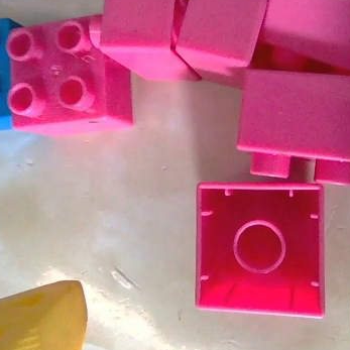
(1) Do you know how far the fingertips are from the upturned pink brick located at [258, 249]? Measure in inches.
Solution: Close to 0.6 in.
